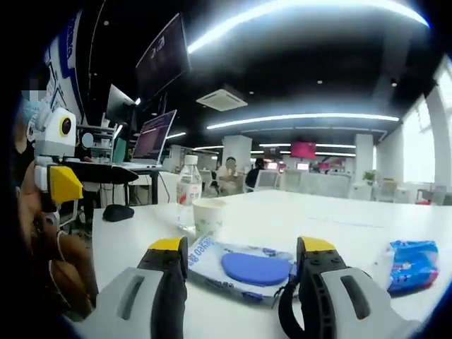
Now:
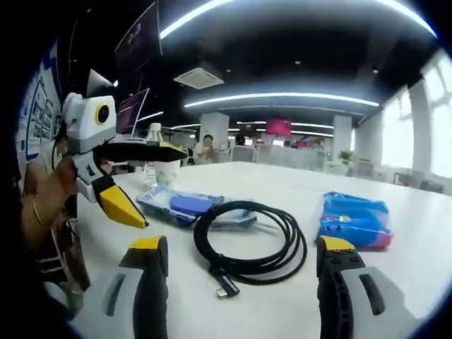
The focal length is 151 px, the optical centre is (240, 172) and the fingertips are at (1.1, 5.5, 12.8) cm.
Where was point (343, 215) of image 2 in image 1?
[405, 262]
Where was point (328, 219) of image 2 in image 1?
[396, 270]
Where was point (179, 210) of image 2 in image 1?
[240, 280]
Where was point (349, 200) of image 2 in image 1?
[410, 247]
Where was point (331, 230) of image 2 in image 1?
[400, 281]
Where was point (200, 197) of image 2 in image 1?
[254, 252]
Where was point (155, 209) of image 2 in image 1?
[205, 279]
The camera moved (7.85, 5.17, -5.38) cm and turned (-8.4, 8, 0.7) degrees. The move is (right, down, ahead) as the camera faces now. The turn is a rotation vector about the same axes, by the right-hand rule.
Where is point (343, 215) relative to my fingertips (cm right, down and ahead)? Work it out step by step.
Match in image 1: (405, 262)
Lens distortion: too large to triangulate
Depth: about 18.7 cm
Right of the camera: about 16.1 cm
Down from the camera: about 6.8 cm
Offset = (right, down, depth) - fingertips = (16.1, 6.8, 18.7) - (1.1, 5.5, 12.8) = (15.0, 1.3, 5.9) cm
Between the fingers? no
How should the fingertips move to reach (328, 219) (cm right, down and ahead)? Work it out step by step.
Match in image 1: (396, 270)
Lens distortion: too large to triangulate
Depth: about 18.1 cm
Right of the camera: about 12.7 cm
Down from the camera: about 6.8 cm
Offset = (right, down, depth) - fingertips = (12.7, 6.8, 18.1) - (1.1, 5.5, 12.8) = (11.6, 1.3, 5.3) cm
Between the fingers? no
